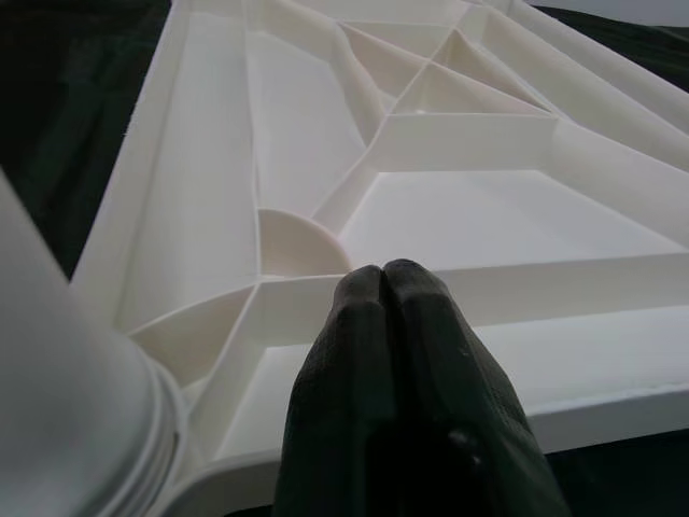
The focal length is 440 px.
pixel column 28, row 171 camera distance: 19.1 cm
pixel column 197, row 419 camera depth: 9.8 cm
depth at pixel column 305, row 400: 6.4 cm
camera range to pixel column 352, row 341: 6.5 cm
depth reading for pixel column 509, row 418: 6.0 cm
